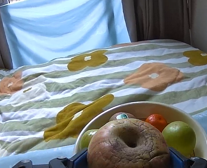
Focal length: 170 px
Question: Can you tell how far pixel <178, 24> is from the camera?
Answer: About 1.31 metres.

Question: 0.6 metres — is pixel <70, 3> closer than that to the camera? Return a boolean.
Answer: False

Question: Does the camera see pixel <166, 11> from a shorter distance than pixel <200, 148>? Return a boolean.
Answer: False

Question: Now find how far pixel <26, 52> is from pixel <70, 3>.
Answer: About 0.61 metres.

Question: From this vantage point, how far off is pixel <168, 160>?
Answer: About 0.10 metres.

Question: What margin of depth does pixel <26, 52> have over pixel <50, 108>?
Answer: About 0.73 metres.

